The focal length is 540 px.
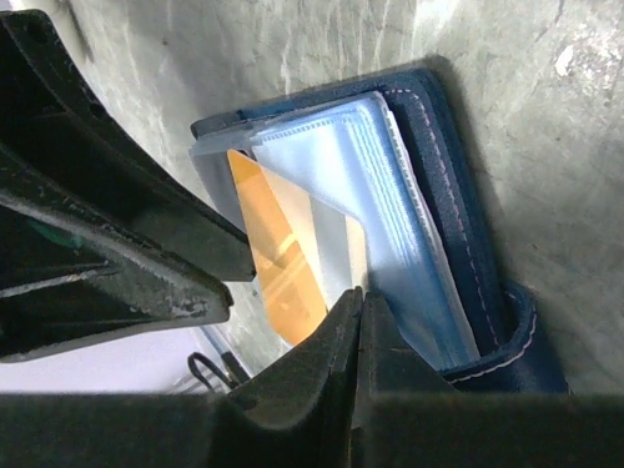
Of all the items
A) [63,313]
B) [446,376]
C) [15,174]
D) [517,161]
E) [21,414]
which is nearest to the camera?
[21,414]

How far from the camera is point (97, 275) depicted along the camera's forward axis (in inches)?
7.00

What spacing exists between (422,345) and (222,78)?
0.112 m

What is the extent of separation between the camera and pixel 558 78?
70 mm

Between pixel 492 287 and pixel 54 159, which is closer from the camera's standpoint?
pixel 492 287

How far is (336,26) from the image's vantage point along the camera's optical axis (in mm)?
112

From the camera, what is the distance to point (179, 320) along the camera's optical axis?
182 mm

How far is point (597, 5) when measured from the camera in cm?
6.0

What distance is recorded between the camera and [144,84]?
0.289 m

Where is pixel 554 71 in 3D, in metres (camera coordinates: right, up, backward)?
(0.033, 0.022, -0.070)

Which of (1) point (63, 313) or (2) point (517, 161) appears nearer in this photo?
(2) point (517, 161)

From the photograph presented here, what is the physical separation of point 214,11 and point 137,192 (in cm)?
6.9

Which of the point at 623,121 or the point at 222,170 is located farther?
the point at 222,170

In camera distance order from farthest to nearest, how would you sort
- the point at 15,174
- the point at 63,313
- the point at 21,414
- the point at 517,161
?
the point at 63,313 → the point at 15,174 → the point at 517,161 → the point at 21,414

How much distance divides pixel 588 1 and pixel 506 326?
0.066 metres

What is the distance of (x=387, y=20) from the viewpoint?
0.096 m

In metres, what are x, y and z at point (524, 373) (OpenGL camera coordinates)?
(0.041, -0.027, -0.099)

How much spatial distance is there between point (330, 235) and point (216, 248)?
0.222 feet

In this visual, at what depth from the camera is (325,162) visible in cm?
12.7

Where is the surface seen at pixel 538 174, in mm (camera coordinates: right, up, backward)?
(36, 10, -82)

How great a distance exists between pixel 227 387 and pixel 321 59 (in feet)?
1.617

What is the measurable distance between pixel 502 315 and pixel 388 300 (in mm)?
35

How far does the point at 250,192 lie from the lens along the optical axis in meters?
0.167
